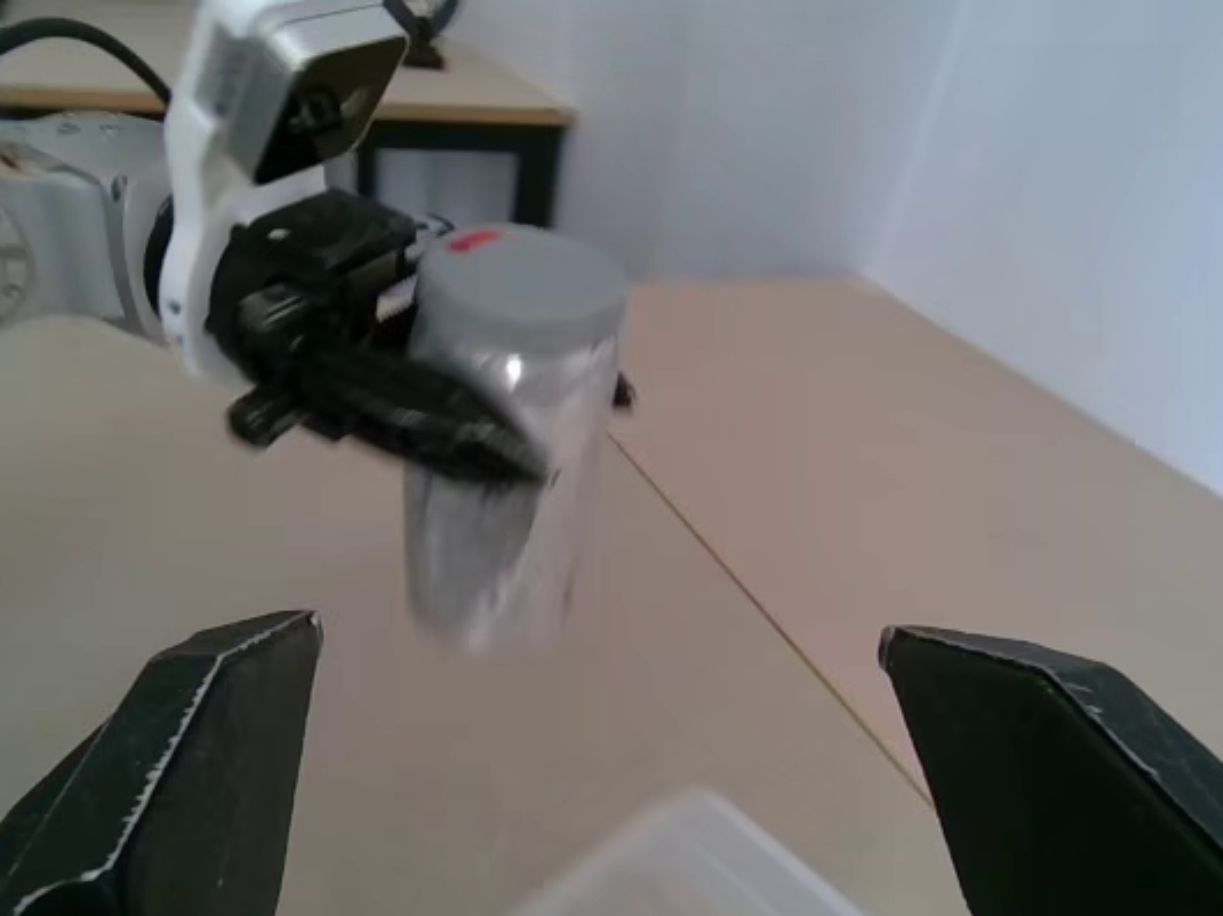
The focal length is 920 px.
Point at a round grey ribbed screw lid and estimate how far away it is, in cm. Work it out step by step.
Location: (509, 287)
Endpoints: (422, 274), (621, 303)
Size in the image = √((621 − 422)² + (303 − 274)²) = 201 px
True size ≈ 5.0 cm
Distance from the camera = focal length × true size / size in the image = 920 × 5.0 / 201 = 22.9 cm
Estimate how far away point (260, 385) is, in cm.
23.7
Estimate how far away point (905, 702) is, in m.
0.099
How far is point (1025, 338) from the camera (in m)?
0.750
